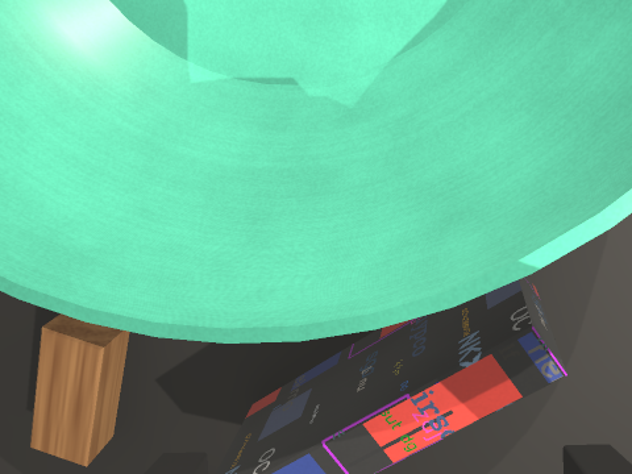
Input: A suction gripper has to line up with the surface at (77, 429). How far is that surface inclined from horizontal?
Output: approx. 0 deg
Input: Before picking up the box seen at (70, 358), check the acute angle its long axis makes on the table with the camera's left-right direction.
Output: approx. 76 deg
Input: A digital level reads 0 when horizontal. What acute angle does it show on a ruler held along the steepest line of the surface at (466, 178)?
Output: approx. 61 deg
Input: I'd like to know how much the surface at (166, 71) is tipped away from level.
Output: approx. 41 deg
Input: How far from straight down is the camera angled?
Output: approx. 22 deg
